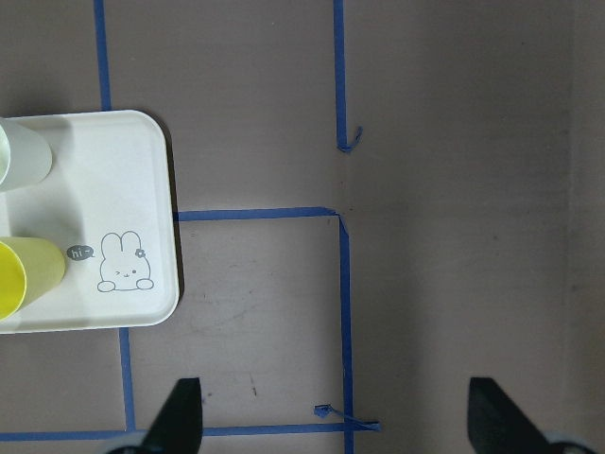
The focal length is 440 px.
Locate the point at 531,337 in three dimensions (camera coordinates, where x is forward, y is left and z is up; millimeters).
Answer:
(476, -246, -118)

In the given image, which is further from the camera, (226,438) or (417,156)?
(226,438)

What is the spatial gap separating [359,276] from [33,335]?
35.8cm

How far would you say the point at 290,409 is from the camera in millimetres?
483

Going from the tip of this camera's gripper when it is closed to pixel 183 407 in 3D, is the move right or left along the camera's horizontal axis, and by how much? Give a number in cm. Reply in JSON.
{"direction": "left", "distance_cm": 4.7}

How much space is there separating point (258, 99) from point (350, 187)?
13.0 cm

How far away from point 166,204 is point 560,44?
434 millimetres

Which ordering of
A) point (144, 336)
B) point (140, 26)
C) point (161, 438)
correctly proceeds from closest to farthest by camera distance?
1. point (161, 438)
2. point (140, 26)
3. point (144, 336)

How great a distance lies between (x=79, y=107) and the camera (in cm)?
44.7

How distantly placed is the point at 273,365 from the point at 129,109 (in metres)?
0.309

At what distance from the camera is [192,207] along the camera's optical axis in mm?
459

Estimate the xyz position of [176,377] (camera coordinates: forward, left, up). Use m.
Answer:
(0.479, 0.140, -0.163)

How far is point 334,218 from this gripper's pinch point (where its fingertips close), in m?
0.309

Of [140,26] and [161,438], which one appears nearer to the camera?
[161,438]

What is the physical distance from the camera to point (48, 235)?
461mm

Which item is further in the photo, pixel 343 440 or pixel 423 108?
pixel 343 440

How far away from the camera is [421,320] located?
47.3 centimetres

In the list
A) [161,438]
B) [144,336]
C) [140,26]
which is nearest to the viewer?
[161,438]

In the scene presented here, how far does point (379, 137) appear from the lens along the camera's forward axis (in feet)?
1.484

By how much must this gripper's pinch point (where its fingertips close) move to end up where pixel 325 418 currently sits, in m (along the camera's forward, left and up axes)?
(0.324, -0.010, -0.152)

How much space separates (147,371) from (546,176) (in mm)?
473

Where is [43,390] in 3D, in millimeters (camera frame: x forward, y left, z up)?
(479, 287, -177)

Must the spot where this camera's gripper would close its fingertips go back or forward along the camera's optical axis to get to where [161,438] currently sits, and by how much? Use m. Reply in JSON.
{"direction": "back", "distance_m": 0.050}

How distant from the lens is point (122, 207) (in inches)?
18.01

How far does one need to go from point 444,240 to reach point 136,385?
0.368 metres

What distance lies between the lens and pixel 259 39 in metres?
0.441

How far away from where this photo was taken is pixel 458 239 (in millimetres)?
464
